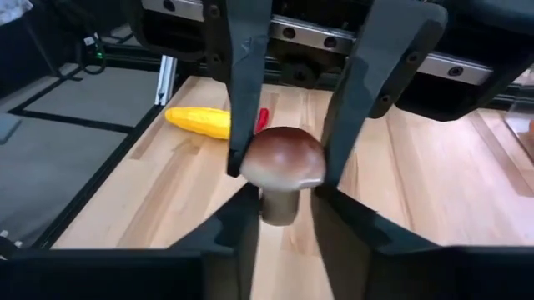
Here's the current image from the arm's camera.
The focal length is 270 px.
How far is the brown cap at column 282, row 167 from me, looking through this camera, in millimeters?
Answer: about 83 millimeters
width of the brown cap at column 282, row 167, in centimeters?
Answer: about 2.5 centimeters
